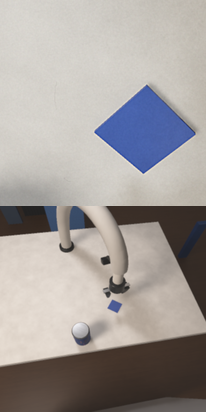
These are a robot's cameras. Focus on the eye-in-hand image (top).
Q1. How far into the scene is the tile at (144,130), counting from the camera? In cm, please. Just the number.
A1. 22.1

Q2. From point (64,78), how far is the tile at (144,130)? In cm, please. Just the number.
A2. 7.3

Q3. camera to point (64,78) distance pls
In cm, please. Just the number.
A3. 21.4

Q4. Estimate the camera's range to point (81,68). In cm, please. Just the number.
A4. 20.9

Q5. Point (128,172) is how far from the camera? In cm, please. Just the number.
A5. 24.4

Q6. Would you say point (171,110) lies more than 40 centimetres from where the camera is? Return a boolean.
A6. False

